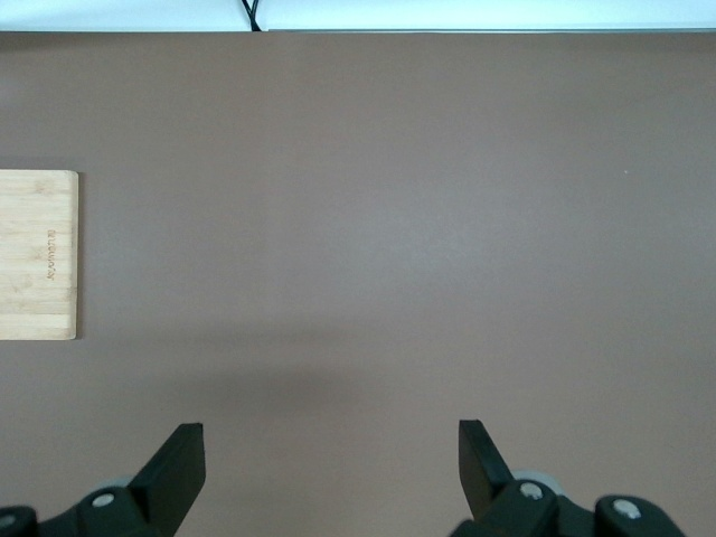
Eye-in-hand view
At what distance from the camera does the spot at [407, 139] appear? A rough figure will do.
Approx. 62 cm.
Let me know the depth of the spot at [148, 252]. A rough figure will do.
Approx. 62 cm.
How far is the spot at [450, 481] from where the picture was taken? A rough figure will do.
Approx. 62 cm.
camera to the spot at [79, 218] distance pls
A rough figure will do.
Approx. 61 cm.
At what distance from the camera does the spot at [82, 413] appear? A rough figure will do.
Approx. 62 cm.
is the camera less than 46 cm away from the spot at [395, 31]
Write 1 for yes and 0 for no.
0
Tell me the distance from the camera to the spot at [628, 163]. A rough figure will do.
Approx. 62 cm.
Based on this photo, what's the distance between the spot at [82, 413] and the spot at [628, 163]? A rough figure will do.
Approx. 86 cm.
